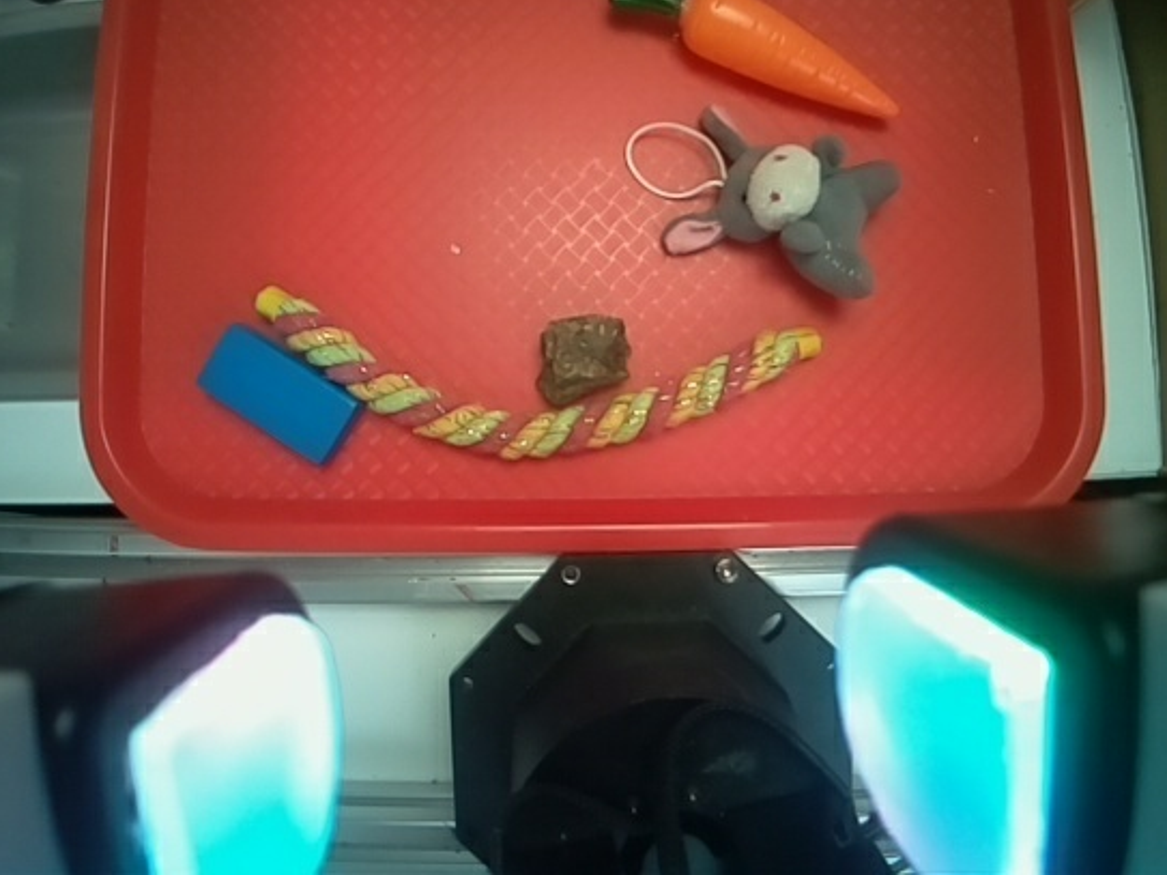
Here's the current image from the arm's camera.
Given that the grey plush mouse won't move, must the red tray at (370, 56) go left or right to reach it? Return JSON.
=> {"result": "right"}
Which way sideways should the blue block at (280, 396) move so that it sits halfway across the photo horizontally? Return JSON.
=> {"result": "right"}
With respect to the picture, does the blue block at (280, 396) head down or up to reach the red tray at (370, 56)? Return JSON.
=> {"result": "up"}
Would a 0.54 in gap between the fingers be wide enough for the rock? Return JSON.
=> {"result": false}
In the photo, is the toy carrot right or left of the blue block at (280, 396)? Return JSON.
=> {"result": "right"}
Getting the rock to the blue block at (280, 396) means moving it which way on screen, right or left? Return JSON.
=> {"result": "left"}
